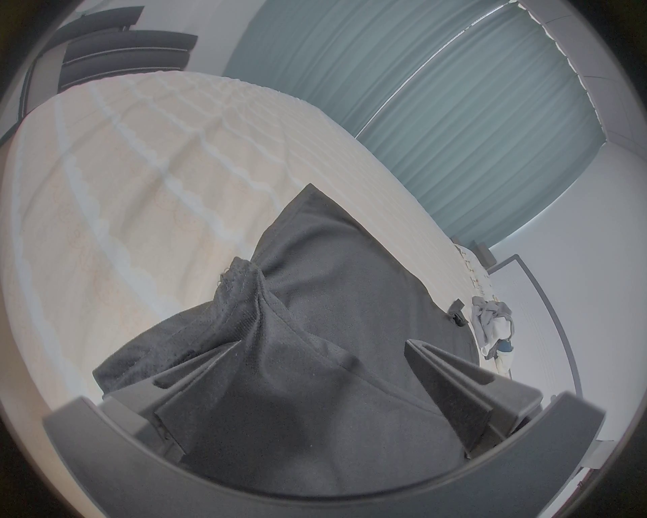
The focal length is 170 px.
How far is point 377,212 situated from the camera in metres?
0.382

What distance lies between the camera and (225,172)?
169 millimetres

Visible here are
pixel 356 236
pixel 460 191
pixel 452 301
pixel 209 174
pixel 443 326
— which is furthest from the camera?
pixel 460 191

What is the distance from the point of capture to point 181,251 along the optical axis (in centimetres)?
10.6

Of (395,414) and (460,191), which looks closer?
(395,414)

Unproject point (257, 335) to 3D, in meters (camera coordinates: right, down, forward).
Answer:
(-0.042, 0.049, 0.104)

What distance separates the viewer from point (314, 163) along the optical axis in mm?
321

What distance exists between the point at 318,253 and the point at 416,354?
133mm

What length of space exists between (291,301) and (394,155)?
1.633 meters

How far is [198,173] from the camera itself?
0.481 ft

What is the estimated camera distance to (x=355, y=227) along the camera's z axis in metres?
0.260

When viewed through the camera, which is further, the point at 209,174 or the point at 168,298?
the point at 209,174

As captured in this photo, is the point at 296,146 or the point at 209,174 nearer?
the point at 209,174

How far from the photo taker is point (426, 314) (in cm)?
26.5

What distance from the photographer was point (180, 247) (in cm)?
10.7

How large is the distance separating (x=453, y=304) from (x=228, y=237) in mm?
536

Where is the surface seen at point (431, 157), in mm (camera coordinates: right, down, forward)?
(940, -875, 1234)

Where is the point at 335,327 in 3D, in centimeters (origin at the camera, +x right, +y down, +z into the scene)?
(1.1, 6.1, 14.9)

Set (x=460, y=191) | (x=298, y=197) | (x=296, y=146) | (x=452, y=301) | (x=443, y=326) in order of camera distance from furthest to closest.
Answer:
(x=460, y=191), (x=452, y=301), (x=296, y=146), (x=443, y=326), (x=298, y=197)

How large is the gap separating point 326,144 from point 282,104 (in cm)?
27.7

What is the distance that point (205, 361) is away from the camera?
6.1 cm

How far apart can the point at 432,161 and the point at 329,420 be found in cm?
177.2

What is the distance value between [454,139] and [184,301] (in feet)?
6.155
